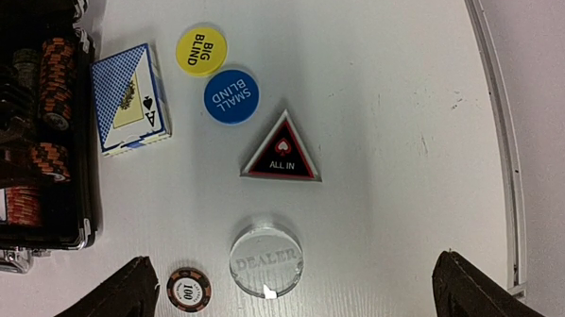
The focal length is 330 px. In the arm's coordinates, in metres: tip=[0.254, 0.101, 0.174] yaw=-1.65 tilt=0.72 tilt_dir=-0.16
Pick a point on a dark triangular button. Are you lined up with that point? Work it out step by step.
Dark triangular button: at (282, 152)
Spot straight below the gripper: (280, 228)
Offset right in the image: about 0.003 m
Offset up in the image: about 0.065 m
Image right, in the arm's axes = (cos(yaw), sin(yaw)) = (cos(-1.65), sin(-1.65)) = (-0.079, -0.997)
Image up, in the arm's axes = (-sin(yaw), cos(yaw)) = (0.997, -0.079)
Move = offset right * image right + offset up * image up = 0.003 * (-0.079, -0.997) + 0.065 * (0.997, -0.079) = (0.065, -0.008) m
Target = tip + move = (0.254, 0.101) + (0.065, -0.008) = (0.319, 0.093) m
Length of the move = sqrt(0.065^2 + (-0.008)^2) = 0.065 m
Lined up (within 0.02 m)? 0.065 >= 0.02, so no
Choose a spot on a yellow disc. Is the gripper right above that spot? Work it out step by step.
Yellow disc: at (201, 50)
Spot straight below the gripper: (280, 228)
Offset right in the image: about -0.074 m
Offset up in the image: about 0.162 m
Image right, in the arm's axes = (cos(yaw), sin(yaw)) = (cos(-1.65), sin(-1.65)) = (-0.079, -0.997)
Image up, in the arm's axes = (-sin(yaw), cos(yaw)) = (0.997, -0.079)
Move = offset right * image right + offset up * image up = -0.074 * (-0.079, -0.997) + 0.162 * (0.997, -0.079) = (0.167, 0.061) m
Target = tip + move = (0.254, 0.101) + (0.167, 0.061) = (0.421, 0.162) m
Length of the move = sqrt(0.167^2 + 0.061^2) = 0.178 m
Lined up (within 0.02 m)? 0.178 >= 0.02, so no
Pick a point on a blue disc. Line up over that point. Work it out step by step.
Blue disc: at (231, 96)
Spot straight below the gripper: (280, 228)
Offset right in the image: about -0.043 m
Offset up in the image: about 0.116 m
Image right, in the arm's axes = (cos(yaw), sin(yaw)) = (cos(-1.65), sin(-1.65)) = (-0.079, -0.997)
Image up, in the arm's axes = (-sin(yaw), cos(yaw)) = (0.997, -0.079)
Move = offset right * image right + offset up * image up = -0.043 * (-0.079, -0.997) + 0.116 * (0.997, -0.079) = (0.119, 0.034) m
Target = tip + move = (0.254, 0.101) + (0.119, 0.034) = (0.373, 0.135) m
Length of the move = sqrt(0.119^2 + 0.034^2) = 0.124 m
Lined up to begin with (within 0.02 m)? 0.124 >= 0.02, so no
